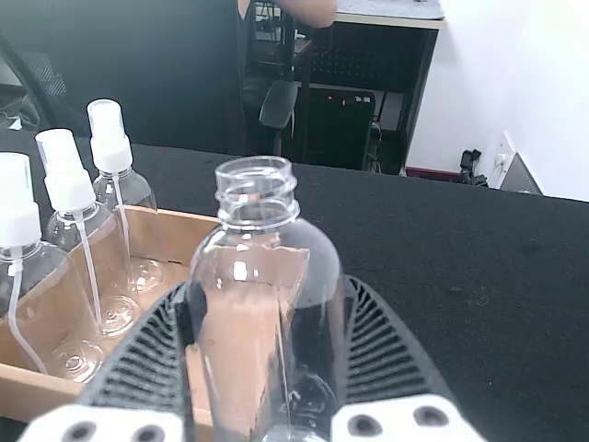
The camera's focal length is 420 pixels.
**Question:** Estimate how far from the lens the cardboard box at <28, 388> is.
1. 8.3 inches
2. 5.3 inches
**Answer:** 1

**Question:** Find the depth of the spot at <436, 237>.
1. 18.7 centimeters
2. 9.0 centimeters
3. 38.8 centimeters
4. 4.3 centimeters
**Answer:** 3

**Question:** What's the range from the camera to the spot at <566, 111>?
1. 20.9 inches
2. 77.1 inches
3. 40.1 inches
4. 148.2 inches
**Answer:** 3

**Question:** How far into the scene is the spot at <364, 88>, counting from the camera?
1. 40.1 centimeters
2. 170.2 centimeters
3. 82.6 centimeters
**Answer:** 2

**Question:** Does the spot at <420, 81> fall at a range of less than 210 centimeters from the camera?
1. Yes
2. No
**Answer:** 1

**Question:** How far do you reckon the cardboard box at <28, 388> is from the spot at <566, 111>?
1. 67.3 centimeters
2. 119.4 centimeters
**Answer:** 2

